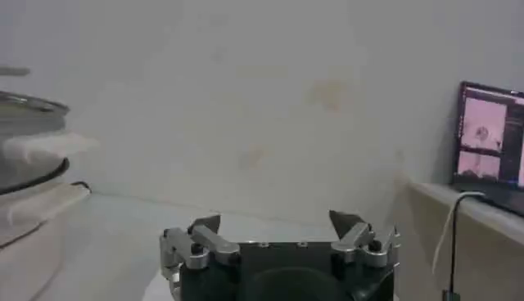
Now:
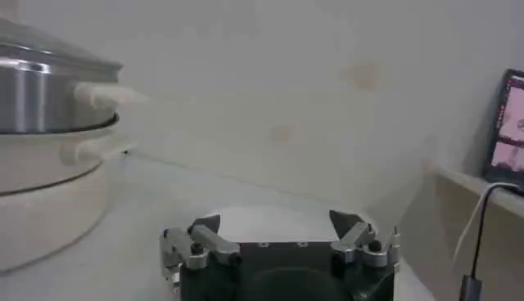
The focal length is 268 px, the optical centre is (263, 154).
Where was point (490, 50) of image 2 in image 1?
[443, 65]
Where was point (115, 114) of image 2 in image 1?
[64, 160]
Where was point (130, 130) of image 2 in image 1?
[92, 166]
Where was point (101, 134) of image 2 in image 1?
[40, 191]
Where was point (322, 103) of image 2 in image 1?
[291, 125]
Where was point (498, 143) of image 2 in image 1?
[461, 152]
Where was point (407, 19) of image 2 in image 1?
[365, 39]
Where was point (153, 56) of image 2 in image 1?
[112, 88]
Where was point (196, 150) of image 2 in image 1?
[164, 182]
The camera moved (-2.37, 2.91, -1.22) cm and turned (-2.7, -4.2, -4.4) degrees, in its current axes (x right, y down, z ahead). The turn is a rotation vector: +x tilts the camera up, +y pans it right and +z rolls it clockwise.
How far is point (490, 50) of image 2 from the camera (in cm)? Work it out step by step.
Match in image 1: (443, 65)
Lens distortion: small
Without the rotation = (443, 65) rotated by (2.7, 4.2, 4.4) degrees = (484, 61)
Shift in y = 61 - 50 = 11 px
Pixels from centre = 61 - 154 = -93 px
Depth = (focal length · move down - pixels from centre · move ahead) / shift = (268 · 2.91 - (-93) · (-1.22)) / 11 = (779.88 - 113.46) / 11 = 666.42 / 11 = 60.6 cm
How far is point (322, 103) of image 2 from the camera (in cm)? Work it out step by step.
Match in image 1: (291, 125)
Lens distortion: small
Without the rotation = (291, 125) rotated by (2.7, 4.2, 4.4) degrees = (314, 115)
Shift in y = 115 - 103 = 12 px
Pixels from centre = 115 - 154 = -39 px
Depth = (focal length · move down - pixels from centre · move ahead) / shift = (268 · 2.91 - (-39) · (-1.22)) / 12 = (779.88 - 47.58) / 12 = 732.3 / 12 = 61.0 cm
